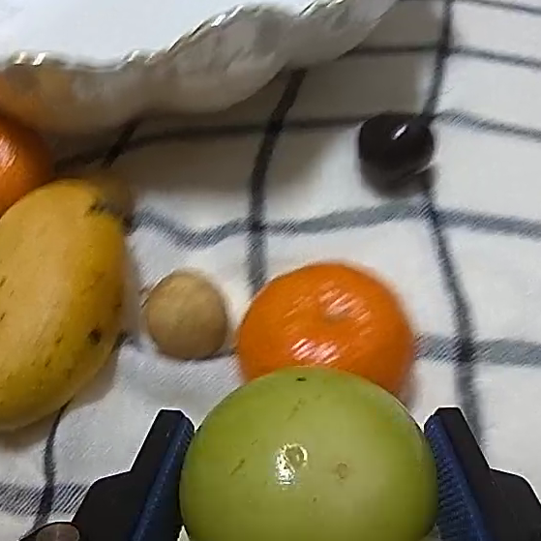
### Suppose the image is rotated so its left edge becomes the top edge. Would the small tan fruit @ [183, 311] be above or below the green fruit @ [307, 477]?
above

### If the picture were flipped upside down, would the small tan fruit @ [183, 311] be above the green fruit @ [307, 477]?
no

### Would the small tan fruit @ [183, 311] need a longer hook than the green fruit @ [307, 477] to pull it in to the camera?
yes

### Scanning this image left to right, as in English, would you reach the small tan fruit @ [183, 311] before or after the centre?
before

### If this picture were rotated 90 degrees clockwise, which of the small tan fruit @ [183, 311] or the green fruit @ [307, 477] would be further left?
the green fruit

